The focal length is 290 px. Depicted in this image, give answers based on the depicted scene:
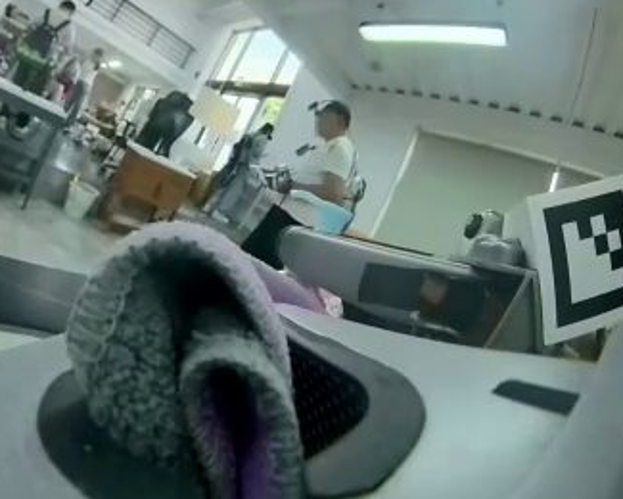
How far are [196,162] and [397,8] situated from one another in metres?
3.46

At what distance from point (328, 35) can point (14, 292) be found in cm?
377.1

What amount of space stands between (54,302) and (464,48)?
335.3cm

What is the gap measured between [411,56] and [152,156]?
115.56 inches

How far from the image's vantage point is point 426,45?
252.0 cm

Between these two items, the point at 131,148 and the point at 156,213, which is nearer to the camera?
the point at 131,148

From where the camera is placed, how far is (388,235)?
3977 millimetres

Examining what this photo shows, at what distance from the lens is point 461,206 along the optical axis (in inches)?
140.76

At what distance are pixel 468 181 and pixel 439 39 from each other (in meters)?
1.99

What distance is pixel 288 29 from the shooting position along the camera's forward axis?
2713 millimetres

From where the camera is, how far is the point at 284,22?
261.0cm

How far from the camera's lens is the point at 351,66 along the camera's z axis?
350.9cm

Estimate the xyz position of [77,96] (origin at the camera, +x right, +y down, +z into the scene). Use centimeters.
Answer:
(-323.8, -202.8, 279.4)

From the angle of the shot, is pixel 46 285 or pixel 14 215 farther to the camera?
pixel 14 215

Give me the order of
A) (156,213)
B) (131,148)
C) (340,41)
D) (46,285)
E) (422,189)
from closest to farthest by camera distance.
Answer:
1. (46,285)
2. (131,148)
3. (156,213)
4. (340,41)
5. (422,189)

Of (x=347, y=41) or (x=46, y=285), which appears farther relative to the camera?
(x=347, y=41)

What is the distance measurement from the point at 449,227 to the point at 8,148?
4477 mm

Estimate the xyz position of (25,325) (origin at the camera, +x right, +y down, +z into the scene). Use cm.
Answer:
(-22.0, 8.2, 17.1)

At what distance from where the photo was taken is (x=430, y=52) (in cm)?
263.1

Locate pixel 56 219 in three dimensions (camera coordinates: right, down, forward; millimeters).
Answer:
(-1810, -102, 1592)

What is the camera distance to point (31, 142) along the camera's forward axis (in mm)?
1432

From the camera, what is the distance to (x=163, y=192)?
2.22m

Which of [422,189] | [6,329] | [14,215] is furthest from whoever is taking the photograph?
[422,189]
